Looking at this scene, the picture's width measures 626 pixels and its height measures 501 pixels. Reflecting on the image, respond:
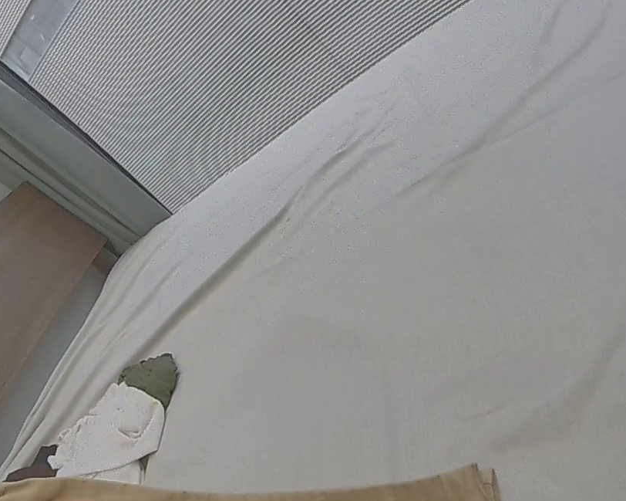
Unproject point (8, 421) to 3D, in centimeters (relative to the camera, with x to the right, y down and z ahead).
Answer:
(-76.3, 42.3, 75.6)

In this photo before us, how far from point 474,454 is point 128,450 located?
1.233 ft

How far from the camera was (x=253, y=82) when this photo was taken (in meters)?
1.206

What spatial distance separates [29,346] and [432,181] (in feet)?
3.489

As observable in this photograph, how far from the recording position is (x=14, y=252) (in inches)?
40.54

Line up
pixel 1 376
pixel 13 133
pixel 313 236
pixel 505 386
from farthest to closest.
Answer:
pixel 13 133, pixel 1 376, pixel 313 236, pixel 505 386

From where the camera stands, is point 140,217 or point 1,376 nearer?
point 1,376

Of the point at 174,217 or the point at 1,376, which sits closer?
the point at 1,376

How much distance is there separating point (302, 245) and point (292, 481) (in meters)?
0.341

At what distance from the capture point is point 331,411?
0.327m

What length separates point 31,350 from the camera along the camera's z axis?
0.909 m

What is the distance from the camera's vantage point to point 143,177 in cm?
136.0

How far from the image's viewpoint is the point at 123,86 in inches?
47.00

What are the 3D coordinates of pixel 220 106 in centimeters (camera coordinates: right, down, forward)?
(-26.0, -45.2, 124.1)

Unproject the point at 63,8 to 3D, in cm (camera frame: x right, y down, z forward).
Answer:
(-69.0, -81.5, 104.4)

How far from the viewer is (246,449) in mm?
343

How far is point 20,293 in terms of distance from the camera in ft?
3.195

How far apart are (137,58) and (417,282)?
1.161 meters

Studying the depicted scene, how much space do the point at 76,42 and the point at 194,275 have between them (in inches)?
37.76

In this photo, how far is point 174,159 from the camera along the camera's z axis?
1.326 m

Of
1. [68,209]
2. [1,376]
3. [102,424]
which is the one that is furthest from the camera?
[68,209]

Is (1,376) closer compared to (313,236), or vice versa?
(313,236)

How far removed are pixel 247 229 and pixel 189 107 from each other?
0.693 metres
